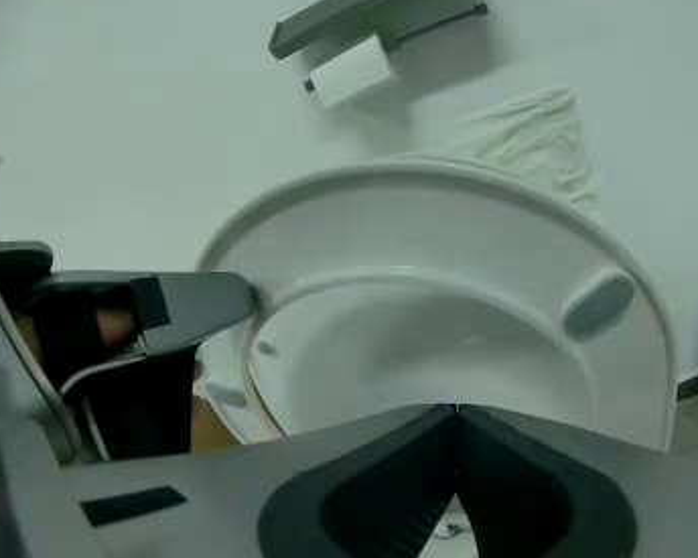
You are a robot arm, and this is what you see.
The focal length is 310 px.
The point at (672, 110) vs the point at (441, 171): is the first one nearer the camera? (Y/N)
N
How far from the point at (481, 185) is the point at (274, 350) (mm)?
231mm or so.
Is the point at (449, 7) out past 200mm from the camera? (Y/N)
Y
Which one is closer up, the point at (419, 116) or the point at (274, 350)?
the point at (274, 350)
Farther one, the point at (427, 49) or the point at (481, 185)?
Probably the point at (427, 49).
